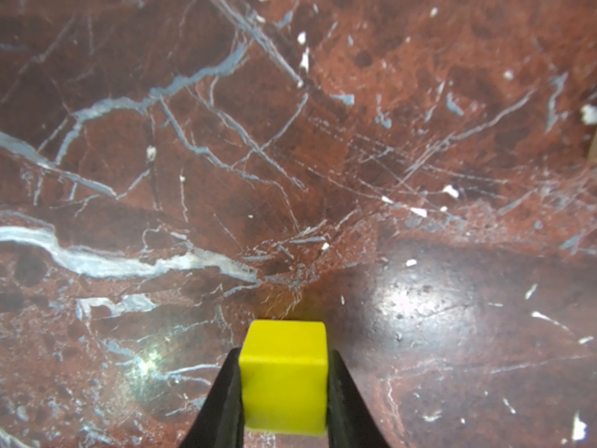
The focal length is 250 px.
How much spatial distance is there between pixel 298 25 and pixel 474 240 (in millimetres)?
86

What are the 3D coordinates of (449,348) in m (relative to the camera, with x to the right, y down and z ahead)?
(0.058, 0.045, 0.098)

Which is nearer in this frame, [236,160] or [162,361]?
[236,160]

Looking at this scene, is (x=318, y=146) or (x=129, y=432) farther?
(x=129, y=432)

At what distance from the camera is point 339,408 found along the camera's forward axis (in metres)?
0.069

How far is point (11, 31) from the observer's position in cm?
7.9

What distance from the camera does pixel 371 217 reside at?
8.8 cm

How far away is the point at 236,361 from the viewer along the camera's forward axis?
0.280 feet

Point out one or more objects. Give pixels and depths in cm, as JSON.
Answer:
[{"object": "yellow cube", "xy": [283, 383], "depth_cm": 8.0}]

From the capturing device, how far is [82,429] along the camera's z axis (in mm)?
123

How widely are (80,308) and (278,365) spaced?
0.091 m

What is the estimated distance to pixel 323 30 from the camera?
0.244ft

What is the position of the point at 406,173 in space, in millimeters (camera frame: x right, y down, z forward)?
(35, -15, 83)

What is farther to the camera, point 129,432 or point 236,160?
point 129,432

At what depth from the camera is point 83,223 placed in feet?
0.310

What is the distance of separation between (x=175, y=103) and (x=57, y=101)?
4.2 cm

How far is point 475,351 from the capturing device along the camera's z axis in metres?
0.098

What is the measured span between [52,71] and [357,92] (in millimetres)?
101
